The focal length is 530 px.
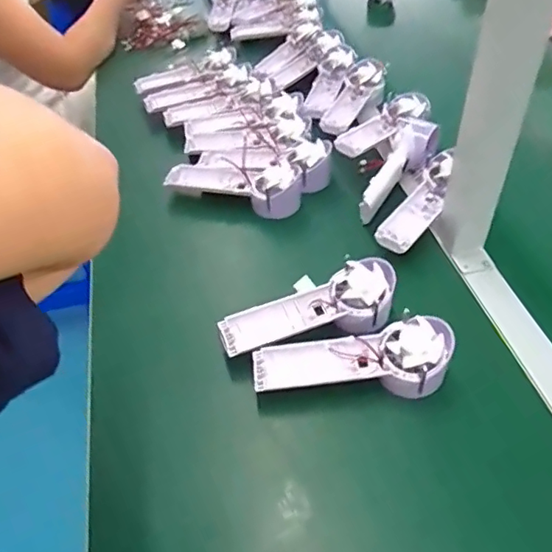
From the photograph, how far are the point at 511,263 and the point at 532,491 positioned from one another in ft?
1.876

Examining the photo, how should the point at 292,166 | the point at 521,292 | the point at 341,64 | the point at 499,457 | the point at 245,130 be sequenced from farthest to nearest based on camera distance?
1. the point at 521,292
2. the point at 341,64
3. the point at 245,130
4. the point at 292,166
5. the point at 499,457

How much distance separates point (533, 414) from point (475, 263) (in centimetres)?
17.0

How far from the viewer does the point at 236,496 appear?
0.501m

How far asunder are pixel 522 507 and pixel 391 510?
0.373ft

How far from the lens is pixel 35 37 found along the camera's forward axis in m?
0.887

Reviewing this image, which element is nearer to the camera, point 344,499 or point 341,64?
point 344,499

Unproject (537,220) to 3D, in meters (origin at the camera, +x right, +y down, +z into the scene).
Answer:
(0.461, -0.098, 0.932)

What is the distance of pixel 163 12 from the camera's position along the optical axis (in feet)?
3.593

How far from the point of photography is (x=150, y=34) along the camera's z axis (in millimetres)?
995

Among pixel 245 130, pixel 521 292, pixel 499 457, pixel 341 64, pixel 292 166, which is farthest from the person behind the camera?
pixel 521 292

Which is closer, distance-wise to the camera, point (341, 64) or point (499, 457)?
point (499, 457)

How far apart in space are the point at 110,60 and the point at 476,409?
872mm

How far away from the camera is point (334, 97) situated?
2.638 ft

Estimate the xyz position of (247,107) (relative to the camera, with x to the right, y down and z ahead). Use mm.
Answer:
(-42, -246, 771)

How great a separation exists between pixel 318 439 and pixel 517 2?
16.57 inches

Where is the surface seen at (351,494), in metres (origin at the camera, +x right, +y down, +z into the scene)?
(0.072, 0.206, 0.504)

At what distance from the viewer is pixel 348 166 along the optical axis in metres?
0.701

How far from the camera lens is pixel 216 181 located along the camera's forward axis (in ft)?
2.227

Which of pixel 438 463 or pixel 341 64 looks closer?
pixel 438 463

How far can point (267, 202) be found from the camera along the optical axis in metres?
0.636

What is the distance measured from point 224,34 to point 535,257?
0.706m

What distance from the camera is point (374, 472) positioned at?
0.507 metres
